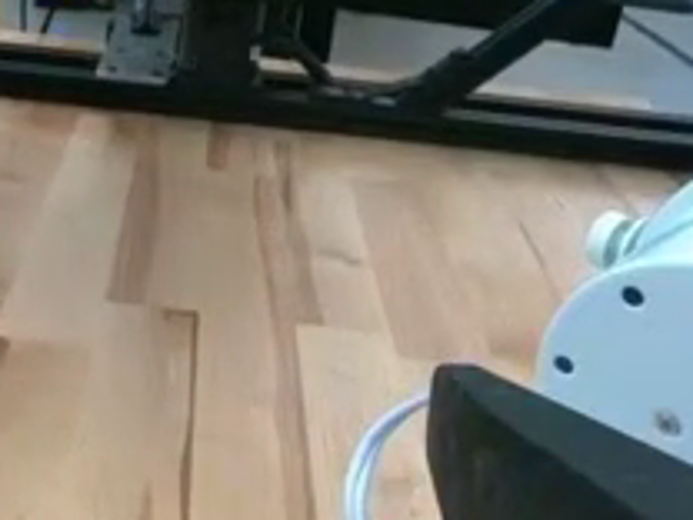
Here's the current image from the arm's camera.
**Question:** Find the distance between point (108, 425) and the camera.
**Answer:** 399 millimetres

**Question:** Tell me the distance from the viewpoint to point (361, 118).
**Answer:** 758 millimetres

**Question:** Distance of point (4, 195) from camera < 1000 millimetres?
**Answer:** Yes

**Question:** In this picture, how far from the camera is point (68, 308)?
**Answer:** 471 millimetres

**Question:** What is the distance between the camera and point (68, 218)?
**Answer:** 556 millimetres

**Question:** depth from camera for point (351, 368)
**Answer:** 471 millimetres

**Question:** Estimate the camera's range to point (561, 165).
**Answer:** 770 millimetres

